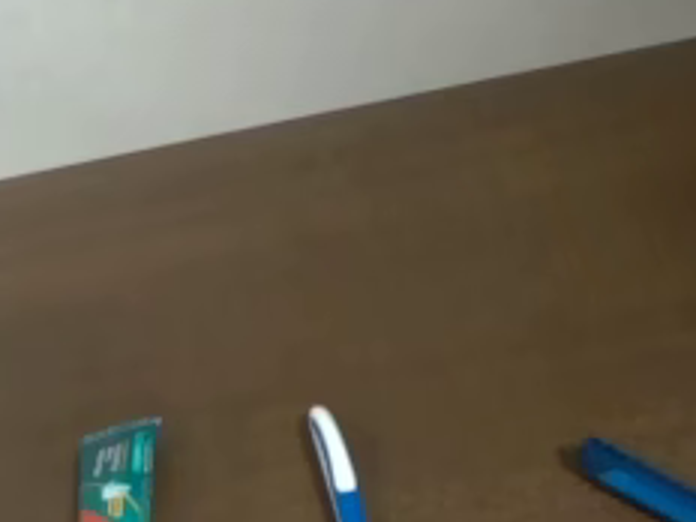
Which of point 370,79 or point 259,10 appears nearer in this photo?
point 259,10

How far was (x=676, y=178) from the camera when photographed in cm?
50.8

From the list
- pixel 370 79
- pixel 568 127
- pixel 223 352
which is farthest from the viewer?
pixel 370 79

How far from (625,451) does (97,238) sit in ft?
0.957

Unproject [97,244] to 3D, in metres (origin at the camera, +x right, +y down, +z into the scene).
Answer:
(-0.135, -0.009, 0.511)

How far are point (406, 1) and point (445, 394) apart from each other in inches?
12.15

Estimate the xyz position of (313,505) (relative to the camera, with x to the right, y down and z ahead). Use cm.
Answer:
(-1.3, 8.3, 33.5)

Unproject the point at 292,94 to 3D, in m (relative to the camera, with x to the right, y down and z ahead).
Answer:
(-0.037, -0.106, 0.623)

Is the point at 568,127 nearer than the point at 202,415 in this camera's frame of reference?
No

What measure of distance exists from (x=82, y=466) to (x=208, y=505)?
1.92 inches

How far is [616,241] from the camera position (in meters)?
0.464

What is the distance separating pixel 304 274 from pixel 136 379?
10.1 centimetres

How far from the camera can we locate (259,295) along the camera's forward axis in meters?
0.453

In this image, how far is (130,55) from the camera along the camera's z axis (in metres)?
0.585

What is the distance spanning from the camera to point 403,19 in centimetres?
61.5

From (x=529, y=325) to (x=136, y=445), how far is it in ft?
0.548

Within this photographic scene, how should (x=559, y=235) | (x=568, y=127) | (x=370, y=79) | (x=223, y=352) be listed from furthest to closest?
(x=370, y=79), (x=568, y=127), (x=559, y=235), (x=223, y=352)

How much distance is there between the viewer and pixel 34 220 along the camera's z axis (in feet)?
1.784

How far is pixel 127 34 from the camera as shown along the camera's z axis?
57.8 cm

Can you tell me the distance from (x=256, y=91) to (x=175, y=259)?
16.9cm

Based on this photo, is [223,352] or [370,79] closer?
[223,352]

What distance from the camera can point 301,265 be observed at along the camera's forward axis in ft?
1.547

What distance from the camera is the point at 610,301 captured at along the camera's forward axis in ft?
1.396
